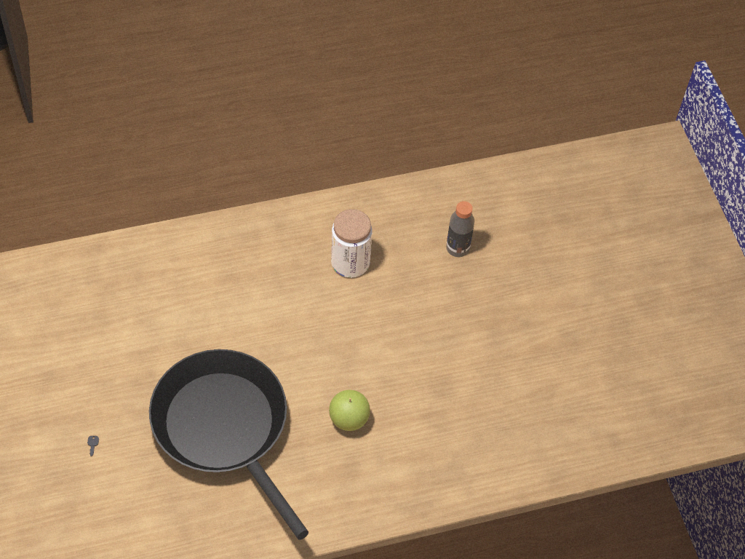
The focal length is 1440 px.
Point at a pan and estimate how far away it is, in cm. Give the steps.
Location: (222, 418)
Opposite edges: (224, 471), (280, 384)
Size in pixels = √((280 - 224)² + (471 - 384)²) = 103 px
Physical size ≈ 18.1 cm
Distance from the camera = focal length · physical size / size in pixels = 1440 · 18.1 / 103 = 253.0 cm
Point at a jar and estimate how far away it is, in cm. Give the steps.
Location: (351, 243)
Opposite edges: (332, 242), (370, 243)
Size in pixels = √((370 - 332)² + (243 - 242)²) = 38 px
Physical size ≈ 7.1 cm
Distance from the camera = focal length · physical size / size in pixels = 1440 · 7.1 / 38 = 269.1 cm
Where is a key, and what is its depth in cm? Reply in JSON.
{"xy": [92, 443], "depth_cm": 252.2}
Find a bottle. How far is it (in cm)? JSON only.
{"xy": [460, 230], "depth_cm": 268.8}
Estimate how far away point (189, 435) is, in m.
2.54
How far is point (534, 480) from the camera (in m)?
2.52
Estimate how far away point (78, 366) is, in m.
2.60
